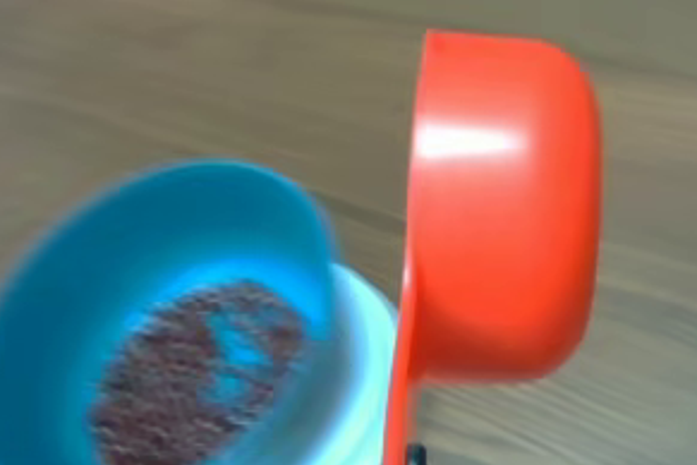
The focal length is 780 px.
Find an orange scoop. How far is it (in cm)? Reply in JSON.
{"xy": [504, 197], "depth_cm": 11.3}
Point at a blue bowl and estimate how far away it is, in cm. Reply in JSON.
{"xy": [204, 224], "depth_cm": 39.1}
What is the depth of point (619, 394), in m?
0.37
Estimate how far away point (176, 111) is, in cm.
57.8
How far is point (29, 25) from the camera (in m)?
0.71
